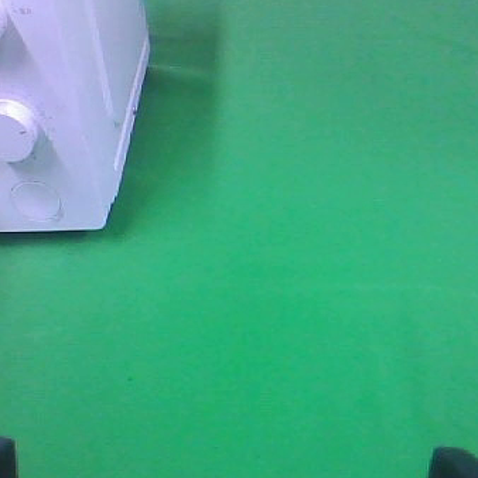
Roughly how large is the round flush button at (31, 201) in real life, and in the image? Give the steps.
Actual span ≈ 3.5 cm
Edges: (12, 201), (61, 201)
Span in the image = 61 − 12 = 49 px
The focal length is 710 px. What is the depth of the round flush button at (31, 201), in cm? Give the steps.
Distance = focal length × actual span / span in the image = 710 × 3.5 / 49 = 50.7 cm
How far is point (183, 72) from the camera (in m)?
0.72
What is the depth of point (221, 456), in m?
0.41
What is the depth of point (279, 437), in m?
0.42
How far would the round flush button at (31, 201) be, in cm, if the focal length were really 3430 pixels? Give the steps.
Distance = focal length × actual span / span in the image = 3430 × 3.5 / 49 = 245.0 cm
